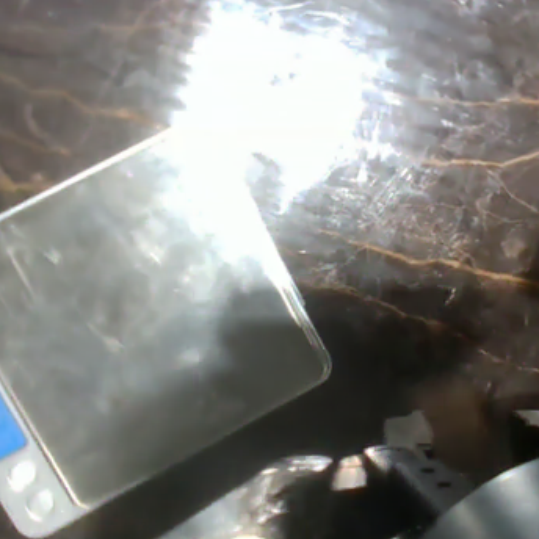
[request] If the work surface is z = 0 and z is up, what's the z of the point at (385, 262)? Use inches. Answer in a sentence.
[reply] Relative to the work surface, the height of the point at (385, 262) is 0.0 inches.
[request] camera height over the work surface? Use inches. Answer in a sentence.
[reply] The lens's height over the work surface is 10.4 inches.
